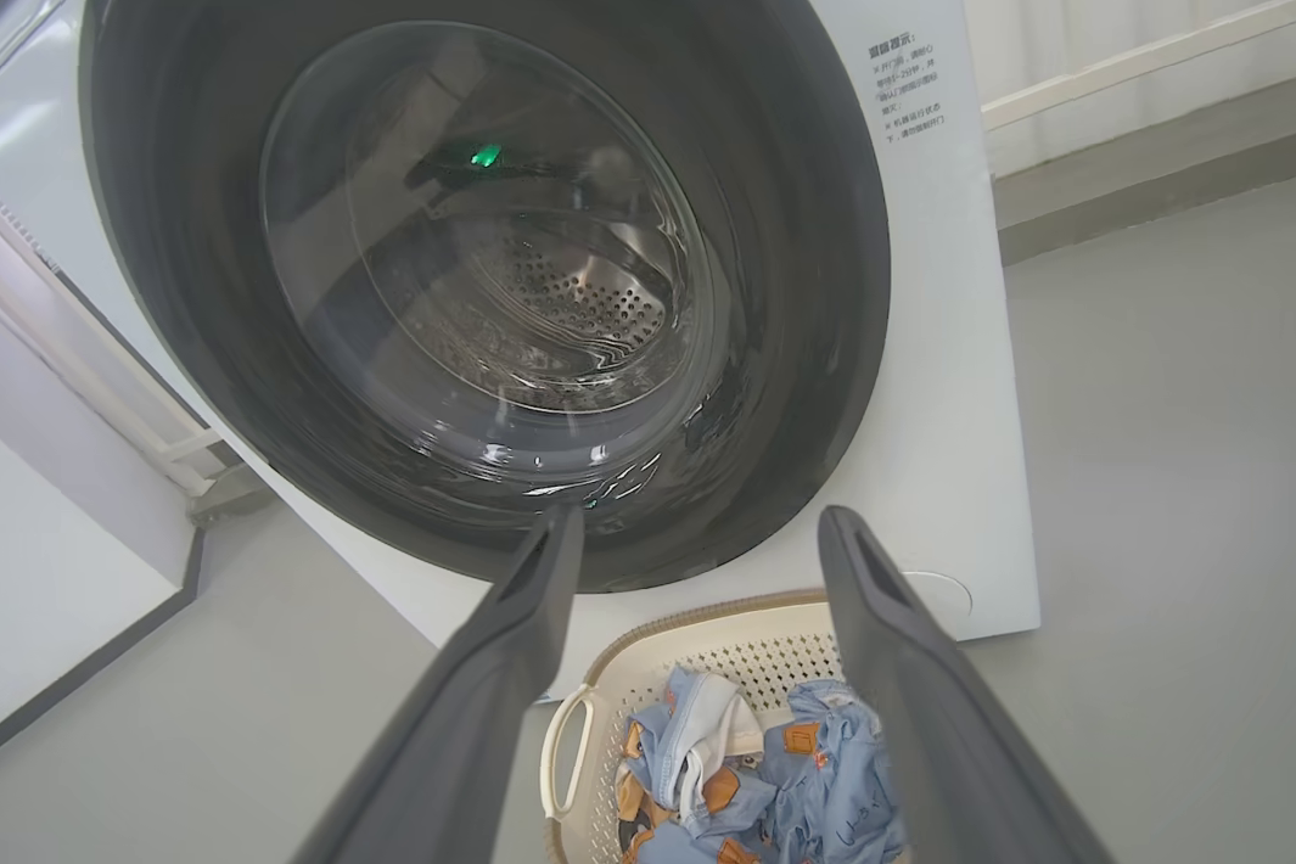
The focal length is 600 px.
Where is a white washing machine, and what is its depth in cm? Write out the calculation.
Pixel: (534, 247)
Opposite edges: (129, 341), (1009, 341)
Size in pixels = 1009 - 129 = 880 px
Actual size ~ 62.1 cm
Distance = focal length * actual size / size in pixels = 600 * 62.1 / 880 = 42.3 cm
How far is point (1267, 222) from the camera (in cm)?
87.3
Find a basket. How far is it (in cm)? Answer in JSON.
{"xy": [757, 640], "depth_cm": 55.6}
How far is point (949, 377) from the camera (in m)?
0.39
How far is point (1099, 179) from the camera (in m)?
1.04
